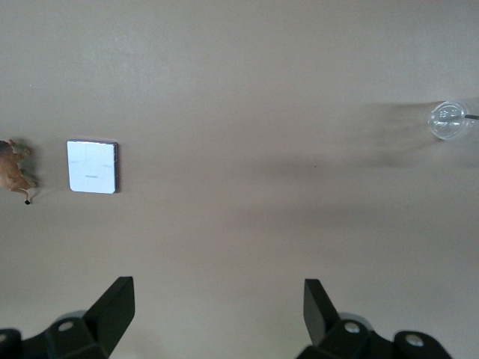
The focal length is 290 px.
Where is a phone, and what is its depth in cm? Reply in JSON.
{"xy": [93, 166], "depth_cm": 47.2}
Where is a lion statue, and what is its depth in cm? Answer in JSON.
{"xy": [13, 170], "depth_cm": 45.6}
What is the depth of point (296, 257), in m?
0.536
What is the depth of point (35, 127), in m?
0.472
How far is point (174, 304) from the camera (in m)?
0.563
